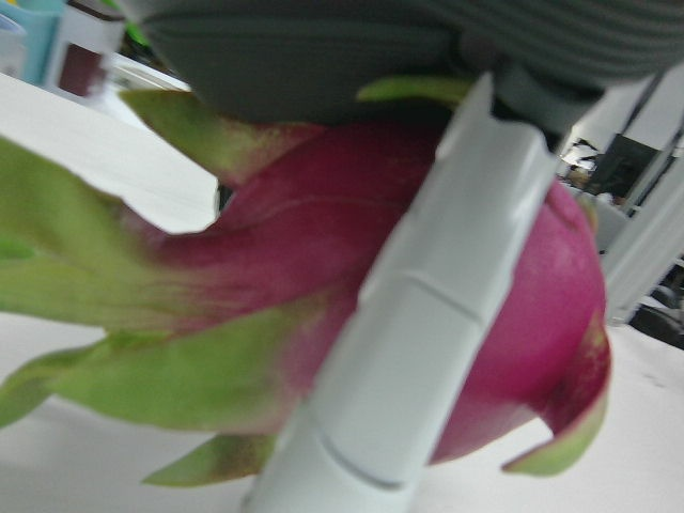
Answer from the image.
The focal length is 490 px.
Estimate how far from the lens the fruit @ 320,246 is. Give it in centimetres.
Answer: 8.9
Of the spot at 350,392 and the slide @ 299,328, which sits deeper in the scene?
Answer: no slide in view
